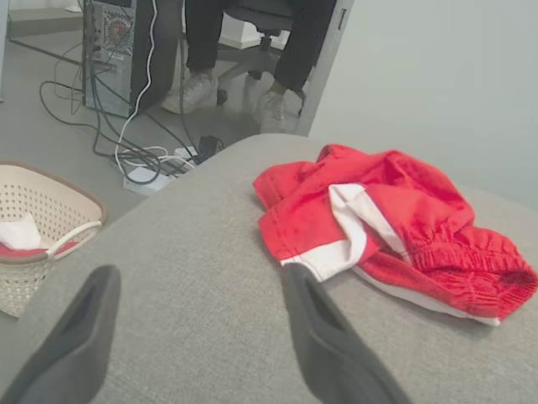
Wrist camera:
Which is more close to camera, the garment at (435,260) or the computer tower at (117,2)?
The garment.
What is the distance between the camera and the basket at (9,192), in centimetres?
Approximately 85.5 cm.
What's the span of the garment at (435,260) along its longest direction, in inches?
Approximately 8.6 in.
